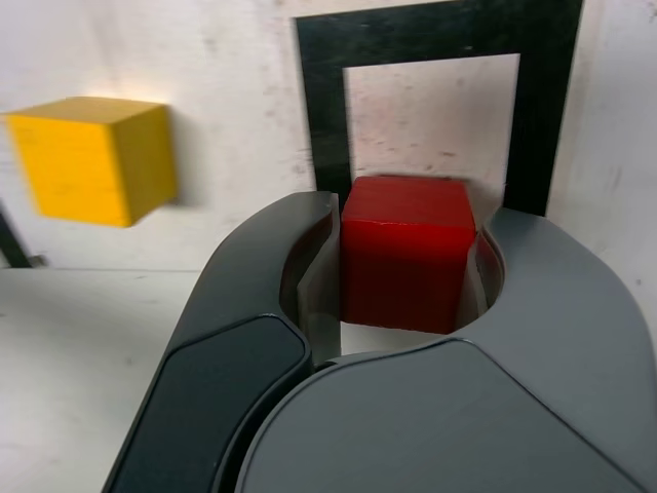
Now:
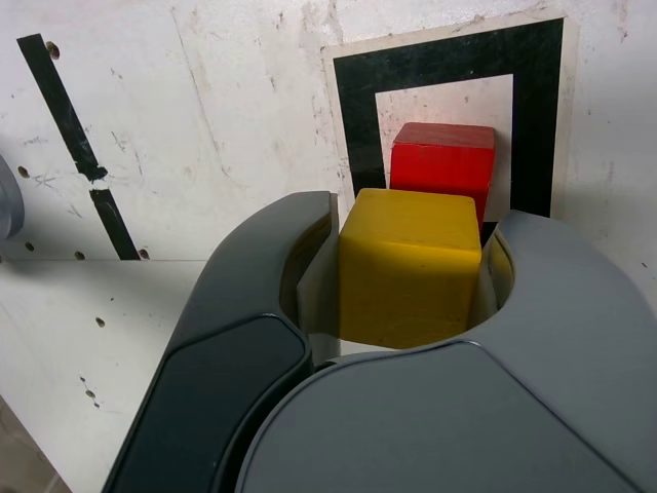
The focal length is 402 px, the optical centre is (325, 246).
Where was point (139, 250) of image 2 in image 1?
[34, 255]
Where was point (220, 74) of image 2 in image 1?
[137, 29]
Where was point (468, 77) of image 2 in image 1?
[464, 54]
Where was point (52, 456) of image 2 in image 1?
out of view
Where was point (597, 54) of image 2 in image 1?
[621, 36]
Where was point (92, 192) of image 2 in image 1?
out of view
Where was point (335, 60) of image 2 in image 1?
[295, 19]
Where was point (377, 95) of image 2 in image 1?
[348, 70]
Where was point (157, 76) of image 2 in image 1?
[45, 24]
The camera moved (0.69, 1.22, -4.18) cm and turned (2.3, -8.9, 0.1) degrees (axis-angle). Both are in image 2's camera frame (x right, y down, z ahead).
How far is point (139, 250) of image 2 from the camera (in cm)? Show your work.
Match in image 1: (34, 255)
Lens distortion: small
Without the rotation = (34, 255) rotated by (-2.3, 8.9, -0.1) degrees = (120, 270)
Disparity in y = 270 - 250 = 20 px
Pixels from centre = 270 - 246 = 24 px
Depth = (focal length × move down - pixels from centre × move ahead) / disparity = (402 × 1.22 - 24 × (-4.18)) / 20 = (490.44 - (-100.32)) / 20 = 590.76 / 20 = 29.5 cm
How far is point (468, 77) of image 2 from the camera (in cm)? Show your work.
Match in image 1: (464, 54)
Lens distortion: small
Without the rotation = (464, 54) rotated by (-2.3, 8.9, -0.1) degrees = (535, 61)
Disparity in x = 535 - 468 = 67 px
Pixels from centre = 535 - 325 = 210 px
Depth = (focal length × move right - pixels from centre × move ahead) / disparity = (402 × 0.69 - 210 × (-4.18)) / 67 = (277.38 - (-877.8)) / 67 = 1155.18 / 67 = 17.2 cm
